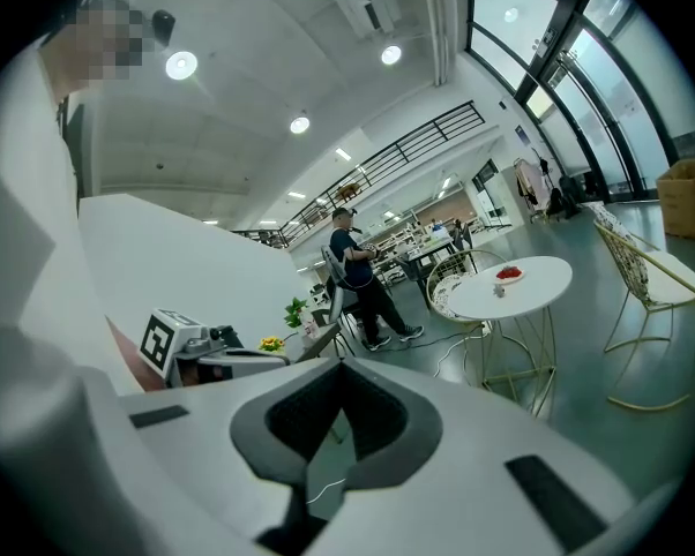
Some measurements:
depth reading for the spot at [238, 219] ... 6.0 m
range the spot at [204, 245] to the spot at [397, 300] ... 3.7 m
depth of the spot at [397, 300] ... 3.5 m
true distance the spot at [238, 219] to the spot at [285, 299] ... 4.8 m
